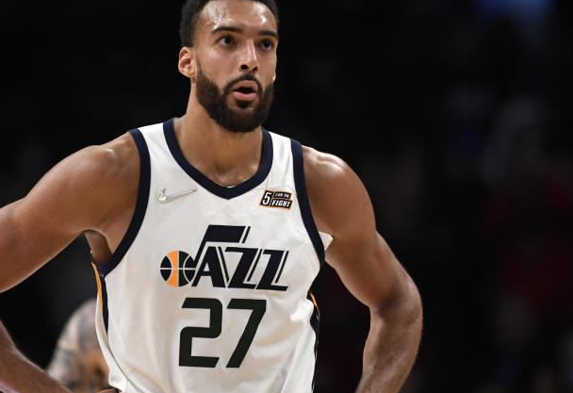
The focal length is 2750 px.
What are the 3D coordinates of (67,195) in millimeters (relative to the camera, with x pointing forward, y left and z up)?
(8845, 705, 3)

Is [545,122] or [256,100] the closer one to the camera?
[256,100]

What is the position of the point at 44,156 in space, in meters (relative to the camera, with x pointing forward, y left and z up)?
(23.76, 2.09, 0.34)

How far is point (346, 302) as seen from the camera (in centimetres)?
2215

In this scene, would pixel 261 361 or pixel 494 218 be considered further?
pixel 494 218

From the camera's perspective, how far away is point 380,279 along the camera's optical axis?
32.4 ft

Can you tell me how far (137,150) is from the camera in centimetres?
912

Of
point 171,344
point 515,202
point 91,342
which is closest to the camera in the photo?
point 171,344

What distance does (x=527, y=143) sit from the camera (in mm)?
23153

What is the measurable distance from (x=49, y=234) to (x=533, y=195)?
1409 cm

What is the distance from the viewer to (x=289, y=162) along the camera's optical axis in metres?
9.43

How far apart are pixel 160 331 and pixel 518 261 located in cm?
1422

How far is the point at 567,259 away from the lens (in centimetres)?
2287

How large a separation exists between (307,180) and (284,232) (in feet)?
1.32

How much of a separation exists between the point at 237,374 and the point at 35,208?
84 centimetres

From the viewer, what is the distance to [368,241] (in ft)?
31.7

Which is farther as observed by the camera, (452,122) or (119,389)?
(452,122)

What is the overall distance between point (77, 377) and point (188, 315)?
4.09 meters

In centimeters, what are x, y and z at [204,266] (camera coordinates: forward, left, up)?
(882, 26, -22)

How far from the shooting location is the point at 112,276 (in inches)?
354

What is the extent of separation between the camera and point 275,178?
9.27 m

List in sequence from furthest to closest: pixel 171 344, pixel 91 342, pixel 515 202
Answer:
pixel 515 202 → pixel 91 342 → pixel 171 344

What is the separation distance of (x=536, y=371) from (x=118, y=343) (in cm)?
1313
